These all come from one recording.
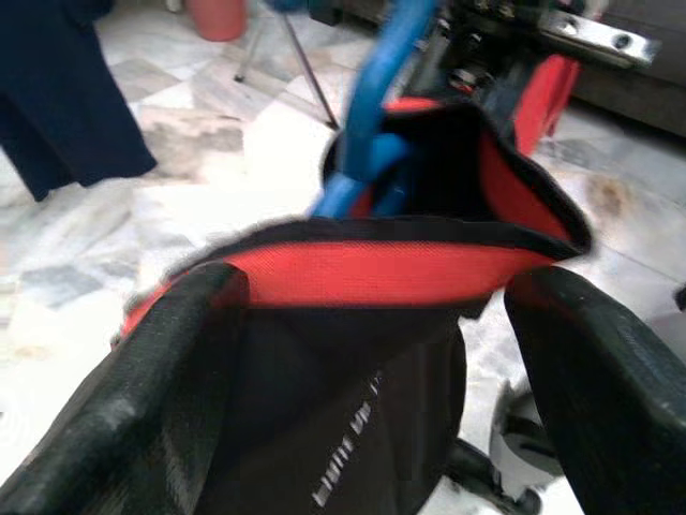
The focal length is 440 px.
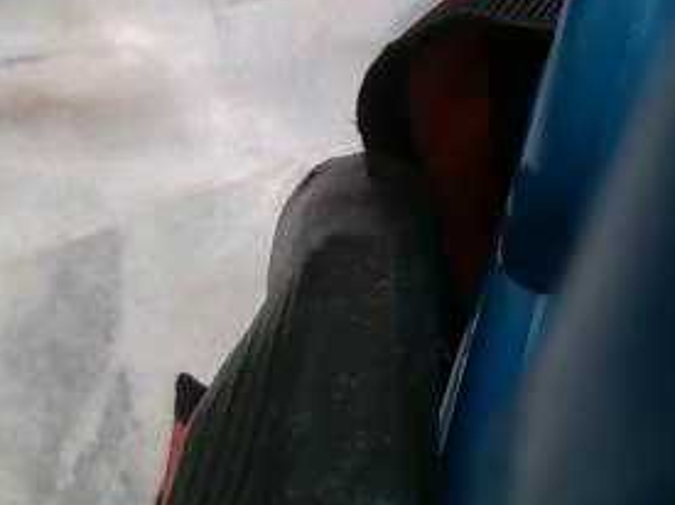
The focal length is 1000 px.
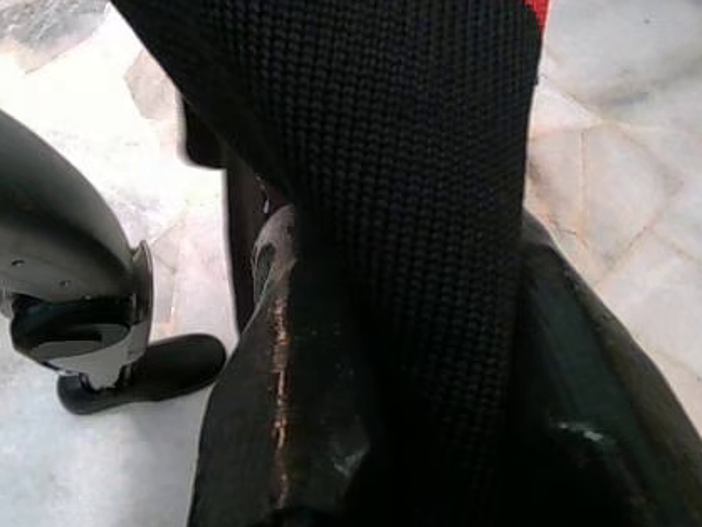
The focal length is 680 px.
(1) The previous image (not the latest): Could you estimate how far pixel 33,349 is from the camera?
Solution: Looks like 89 centimeters.
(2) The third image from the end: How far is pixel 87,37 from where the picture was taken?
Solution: 80 centimeters or so.
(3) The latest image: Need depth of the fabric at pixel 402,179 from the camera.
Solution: Somewhere near 6 centimeters.
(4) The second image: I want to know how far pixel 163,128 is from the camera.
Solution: Depth: 94 centimeters.
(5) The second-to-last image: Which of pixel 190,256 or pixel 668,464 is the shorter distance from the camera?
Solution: Pixel 668,464, it seems.
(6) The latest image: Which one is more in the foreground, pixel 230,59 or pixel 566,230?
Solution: Pixel 230,59 is in front.
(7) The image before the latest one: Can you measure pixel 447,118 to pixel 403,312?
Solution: ~2 centimeters
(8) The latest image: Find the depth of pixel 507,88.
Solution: Approximately 6 centimeters.
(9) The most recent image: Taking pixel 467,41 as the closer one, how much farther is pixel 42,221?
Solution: Pixel 42,221 is 28 centimeters farther back.
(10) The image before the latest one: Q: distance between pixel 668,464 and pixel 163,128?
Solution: Straight line: 90 centimeters.
